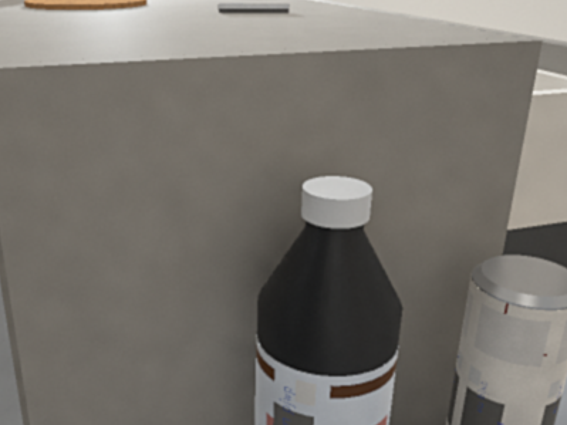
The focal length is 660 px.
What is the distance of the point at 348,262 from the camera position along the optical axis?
0.941 feet

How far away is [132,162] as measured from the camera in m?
0.291

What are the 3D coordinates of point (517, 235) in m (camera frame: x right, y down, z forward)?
(0.958, 0.096, 2.808)

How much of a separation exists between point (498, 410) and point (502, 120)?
0.149 m

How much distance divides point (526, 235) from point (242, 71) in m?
2.716

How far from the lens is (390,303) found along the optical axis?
0.974ft

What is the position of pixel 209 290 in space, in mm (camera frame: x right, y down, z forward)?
(-37, 39, 329)

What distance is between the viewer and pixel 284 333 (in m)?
0.289

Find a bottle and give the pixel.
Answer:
[324,378]

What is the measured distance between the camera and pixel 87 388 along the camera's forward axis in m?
0.323

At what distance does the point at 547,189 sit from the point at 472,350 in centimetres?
12.7

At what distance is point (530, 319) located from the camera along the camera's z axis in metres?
0.318

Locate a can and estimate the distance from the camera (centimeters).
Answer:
(509, 377), 33.1 centimeters

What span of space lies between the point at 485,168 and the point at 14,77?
0.242m

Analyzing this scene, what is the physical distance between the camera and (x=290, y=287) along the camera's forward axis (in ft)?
0.956

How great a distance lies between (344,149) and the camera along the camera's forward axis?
32.9 centimetres
